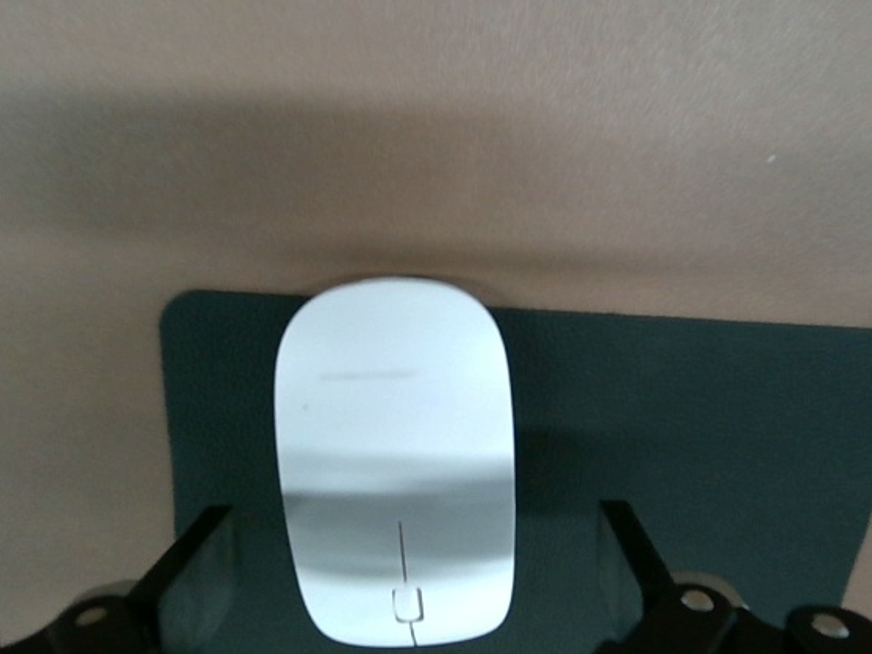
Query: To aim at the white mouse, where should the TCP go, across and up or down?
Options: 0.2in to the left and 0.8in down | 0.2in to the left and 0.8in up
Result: 0.2in to the left and 0.8in up
